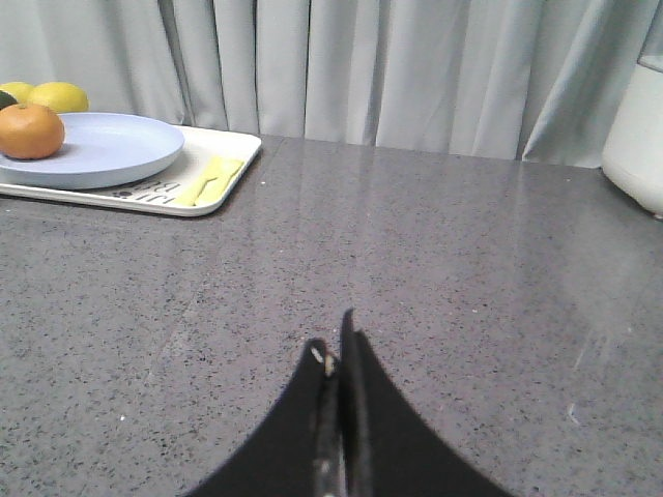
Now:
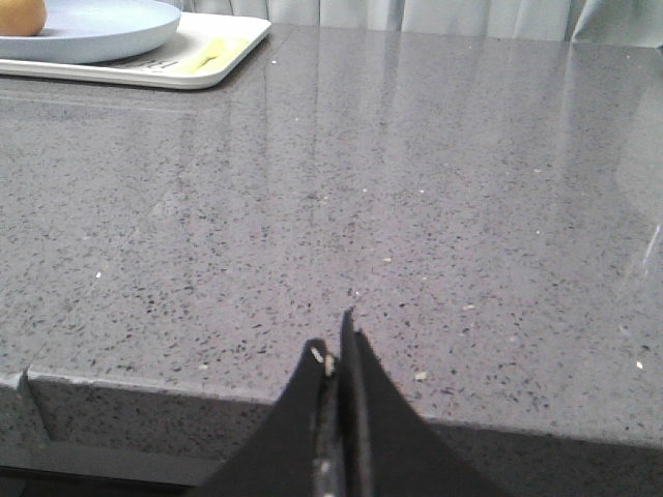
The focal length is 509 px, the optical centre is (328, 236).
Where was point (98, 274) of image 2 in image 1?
[122, 418]
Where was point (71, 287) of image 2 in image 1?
[101, 430]
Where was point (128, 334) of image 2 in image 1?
[148, 476]
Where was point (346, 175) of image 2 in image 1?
[320, 313]
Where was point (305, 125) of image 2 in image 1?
[288, 257]
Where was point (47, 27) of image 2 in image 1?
[64, 143]
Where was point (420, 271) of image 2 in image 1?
hidden
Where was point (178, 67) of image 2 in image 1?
[181, 192]
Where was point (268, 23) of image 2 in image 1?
[260, 141]
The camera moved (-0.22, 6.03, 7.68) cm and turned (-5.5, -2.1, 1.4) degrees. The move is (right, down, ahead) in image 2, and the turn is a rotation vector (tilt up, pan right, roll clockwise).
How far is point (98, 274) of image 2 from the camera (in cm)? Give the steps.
Match in image 1: (122, 418)
Lens distortion: small
Without the rotation = (122, 418) rotated by (5.5, 2.1, -1.4) degrees = (153, 367)
Shift in y = 367 − 274 = 93 px
Pixels from centre = 367 − 236 = 131 px
Depth = (focal length × move down − pixels from centre × move ahead) / shift = (509 × 6.03 − 131 × 7.68) / 93 = (3069.27 − 1006.08) / 93 = 2063.19 / 93 = 22.2 cm
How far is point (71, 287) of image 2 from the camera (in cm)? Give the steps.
Match in image 1: (101, 430)
Lens distortion: small
Without the rotation = (101, 430) rotated by (5.5, 2.1, -1.4) degrees = (134, 378)
Shift in y = 378 − 287 = 91 px
Pixels from centre = 378 − 236 = 142 px
Depth = (focal length × move down − pixels from centre × move ahead) / shift = (509 × 6.03 − 142 × 7.68) / 91 = (3069.27 − 1090.56) / 91 = 1978.71 / 91 = 21.7 cm
